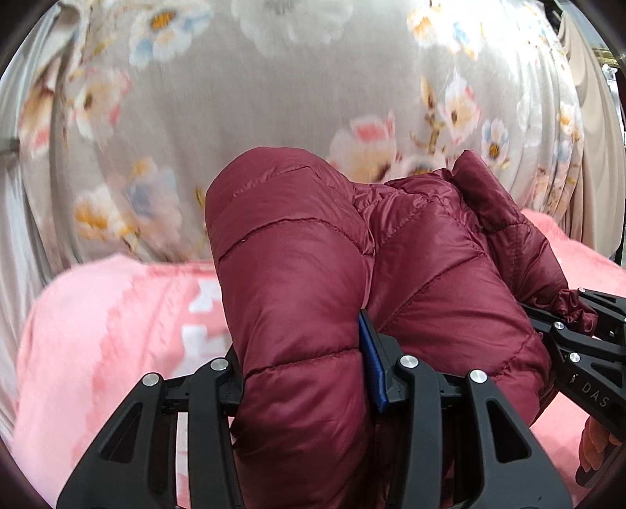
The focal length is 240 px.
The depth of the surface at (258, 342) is 7 centimetres.
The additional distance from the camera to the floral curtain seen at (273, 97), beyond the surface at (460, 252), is 21 centimetres.
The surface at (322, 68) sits 33 centimetres from the camera.
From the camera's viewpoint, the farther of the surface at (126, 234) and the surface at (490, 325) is the surface at (126, 234).
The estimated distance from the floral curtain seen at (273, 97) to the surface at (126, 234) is 40 centimetres.
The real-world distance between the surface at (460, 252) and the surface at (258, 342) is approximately 13 centimetres.
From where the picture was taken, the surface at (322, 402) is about 7 centimetres away.
